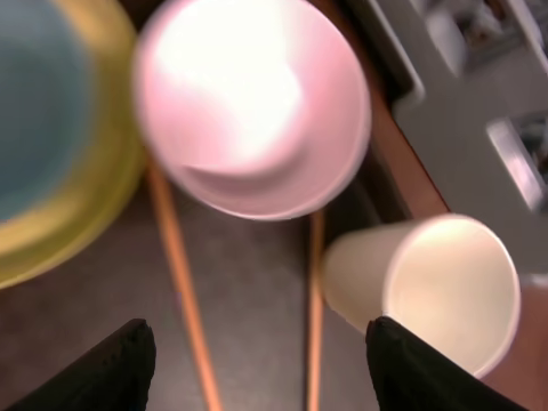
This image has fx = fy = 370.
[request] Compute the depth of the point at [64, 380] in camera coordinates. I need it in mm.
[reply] 61
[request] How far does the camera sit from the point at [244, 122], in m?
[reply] 0.226
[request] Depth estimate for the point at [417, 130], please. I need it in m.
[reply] 0.259
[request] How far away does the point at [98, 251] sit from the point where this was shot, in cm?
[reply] 19.7
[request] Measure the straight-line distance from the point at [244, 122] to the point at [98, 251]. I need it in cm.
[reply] 11.2
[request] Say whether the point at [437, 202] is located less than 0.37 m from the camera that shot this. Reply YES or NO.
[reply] YES
